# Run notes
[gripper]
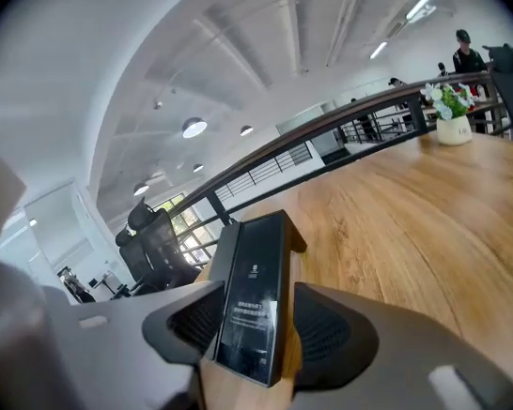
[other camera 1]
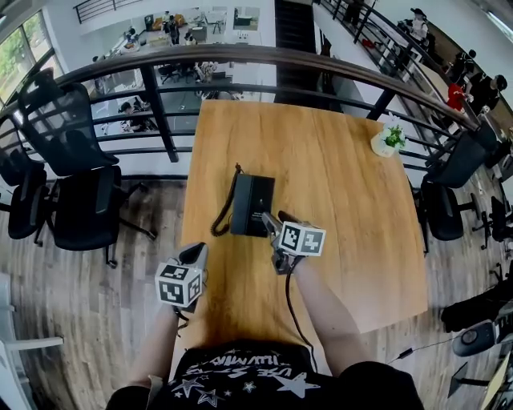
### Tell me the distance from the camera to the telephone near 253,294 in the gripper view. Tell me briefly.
Somewhere near 142 mm.

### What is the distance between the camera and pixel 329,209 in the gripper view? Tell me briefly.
343 mm.

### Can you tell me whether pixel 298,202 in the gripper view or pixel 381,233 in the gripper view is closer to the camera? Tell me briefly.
Pixel 381,233 in the gripper view, I think.

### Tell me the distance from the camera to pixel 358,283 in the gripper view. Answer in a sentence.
It's about 146 mm away.

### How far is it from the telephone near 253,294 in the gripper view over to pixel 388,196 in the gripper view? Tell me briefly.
341 mm

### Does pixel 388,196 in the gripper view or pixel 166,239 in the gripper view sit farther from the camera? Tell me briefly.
Farther: pixel 166,239 in the gripper view

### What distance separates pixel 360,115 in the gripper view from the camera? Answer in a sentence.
Pixel 360,115 in the gripper view sits about 527 mm away.

